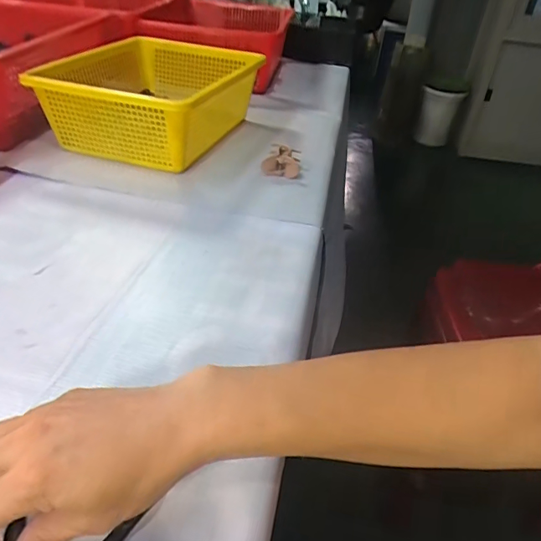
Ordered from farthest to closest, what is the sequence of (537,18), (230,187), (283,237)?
(537,18)
(230,187)
(283,237)

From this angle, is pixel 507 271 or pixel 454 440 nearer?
pixel 454 440

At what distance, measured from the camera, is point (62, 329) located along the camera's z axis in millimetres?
378

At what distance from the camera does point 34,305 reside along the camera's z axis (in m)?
0.394

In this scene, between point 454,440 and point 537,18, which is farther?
point 537,18

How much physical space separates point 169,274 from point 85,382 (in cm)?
13.8

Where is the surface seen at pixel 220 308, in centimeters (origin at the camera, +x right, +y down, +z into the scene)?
(-4.4, 3.4, 41.2)

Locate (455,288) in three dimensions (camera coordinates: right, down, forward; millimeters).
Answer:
(359, 35, 903)

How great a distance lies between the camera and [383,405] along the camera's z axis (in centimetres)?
24.7

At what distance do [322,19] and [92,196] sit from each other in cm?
83.6

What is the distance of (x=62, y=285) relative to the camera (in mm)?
419

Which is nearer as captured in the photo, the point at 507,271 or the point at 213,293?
the point at 213,293

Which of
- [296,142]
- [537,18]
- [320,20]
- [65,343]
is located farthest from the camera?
[537,18]

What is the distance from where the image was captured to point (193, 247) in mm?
487

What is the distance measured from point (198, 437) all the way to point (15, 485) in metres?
0.082

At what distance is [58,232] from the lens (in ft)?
1.604

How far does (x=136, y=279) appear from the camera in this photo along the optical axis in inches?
17.14

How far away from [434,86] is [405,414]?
2668 millimetres

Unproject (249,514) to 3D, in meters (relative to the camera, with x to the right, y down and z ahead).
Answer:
(-0.012, 0.142, 0.271)

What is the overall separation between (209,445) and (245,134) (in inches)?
25.66

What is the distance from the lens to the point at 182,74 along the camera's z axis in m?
0.804

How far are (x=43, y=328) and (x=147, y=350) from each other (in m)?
0.089

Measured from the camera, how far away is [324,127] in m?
0.790
